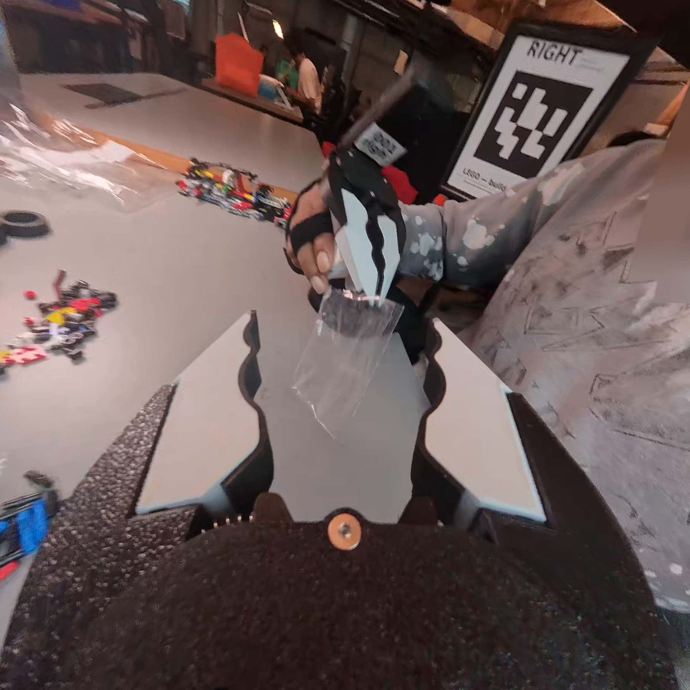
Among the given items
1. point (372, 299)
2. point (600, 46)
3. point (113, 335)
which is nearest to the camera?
point (372, 299)

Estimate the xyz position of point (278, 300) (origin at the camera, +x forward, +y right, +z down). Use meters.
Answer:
(0.406, -0.094, -0.063)

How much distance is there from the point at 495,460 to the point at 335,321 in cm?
16.3

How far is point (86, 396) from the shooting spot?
0.758 ft

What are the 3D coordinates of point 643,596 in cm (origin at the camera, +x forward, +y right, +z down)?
(4.7, 4.9, 4.1)

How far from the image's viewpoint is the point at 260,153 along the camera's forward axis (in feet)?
2.845

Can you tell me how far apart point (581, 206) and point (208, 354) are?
15.08 inches

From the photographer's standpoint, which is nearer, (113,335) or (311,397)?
(311,397)

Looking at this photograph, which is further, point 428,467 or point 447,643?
point 428,467

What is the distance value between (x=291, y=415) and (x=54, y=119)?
2.275ft

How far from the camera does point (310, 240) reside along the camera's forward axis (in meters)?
0.244

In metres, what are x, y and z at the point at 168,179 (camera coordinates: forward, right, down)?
(0.568, -0.347, -0.325)

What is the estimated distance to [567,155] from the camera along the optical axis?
1.789 ft

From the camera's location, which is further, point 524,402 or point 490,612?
point 524,402

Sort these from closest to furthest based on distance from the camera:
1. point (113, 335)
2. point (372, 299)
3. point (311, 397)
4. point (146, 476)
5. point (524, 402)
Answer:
point (146, 476) < point (524, 402) < point (372, 299) < point (311, 397) < point (113, 335)

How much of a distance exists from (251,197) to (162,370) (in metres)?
0.446

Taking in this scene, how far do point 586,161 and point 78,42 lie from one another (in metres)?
4.387

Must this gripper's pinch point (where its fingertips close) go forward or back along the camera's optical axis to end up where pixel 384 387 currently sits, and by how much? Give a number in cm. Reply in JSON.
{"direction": "forward", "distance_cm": 19.4}

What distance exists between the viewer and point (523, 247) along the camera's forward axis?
38.3 cm

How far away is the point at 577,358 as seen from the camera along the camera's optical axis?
23.5 centimetres

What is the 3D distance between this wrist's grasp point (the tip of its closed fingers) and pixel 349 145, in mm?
204

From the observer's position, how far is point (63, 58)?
253.5cm

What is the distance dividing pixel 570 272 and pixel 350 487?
28.0cm

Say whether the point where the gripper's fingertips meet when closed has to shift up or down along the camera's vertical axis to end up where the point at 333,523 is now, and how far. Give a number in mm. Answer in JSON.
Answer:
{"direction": "down", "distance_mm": 48}

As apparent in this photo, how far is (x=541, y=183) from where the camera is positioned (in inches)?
13.96

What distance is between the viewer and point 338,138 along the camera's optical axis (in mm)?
2633

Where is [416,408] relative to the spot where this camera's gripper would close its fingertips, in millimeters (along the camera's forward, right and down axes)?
(185, 83, 88)
